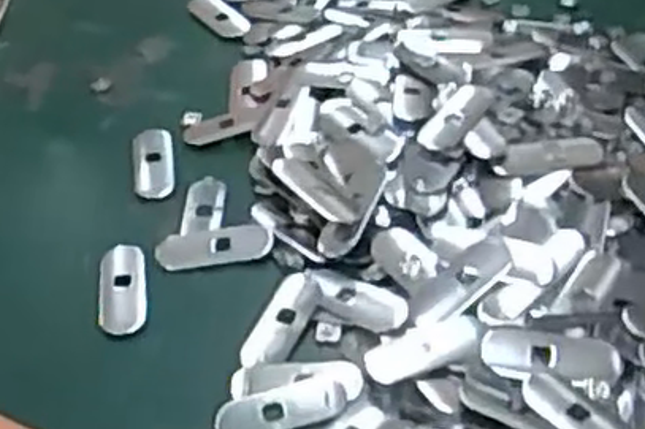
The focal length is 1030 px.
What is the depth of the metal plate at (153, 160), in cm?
51.5
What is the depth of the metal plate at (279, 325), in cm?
42.8
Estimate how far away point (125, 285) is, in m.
0.45
